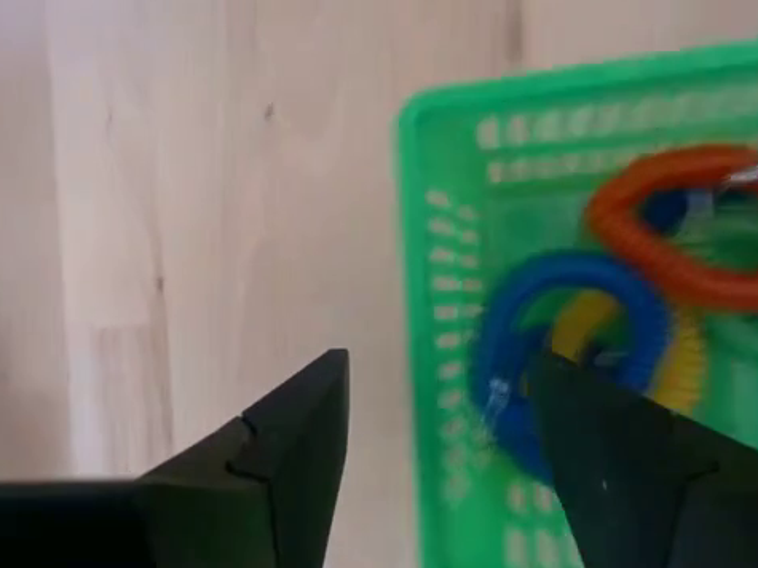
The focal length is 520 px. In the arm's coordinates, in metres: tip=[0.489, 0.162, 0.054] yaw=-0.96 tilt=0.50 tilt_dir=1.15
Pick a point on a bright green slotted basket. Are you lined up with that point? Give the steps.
Bright green slotted basket: pixel (514, 142)
Where the gripper would land: (470, 359)
Error right in the picture ~ 0.013 m
Error up in the picture ~ 0.063 m
Picture right, in the arm's axes = (cos(yaw), sin(yaw)) = (cos(-0.96), sin(-0.96)) = (0.574, -0.819)
Picture up, in the arm's axes = (-sin(yaw), cos(yaw)) = (0.819, 0.574)
Move = error right * picture right + error up * picture up = 0.013 * (0.574, -0.819) + 0.063 * (0.819, 0.574) = (0.059, 0.026) m
Goal = tip + move = (0.489, 0.162) + (0.059, 0.026) = (0.548, 0.188) m
Distance to move = sqrt(0.059**2 + 0.026**2) = 0.064 m
Lined up (within 0.02 m)? 0.064 >= 0.02, so no
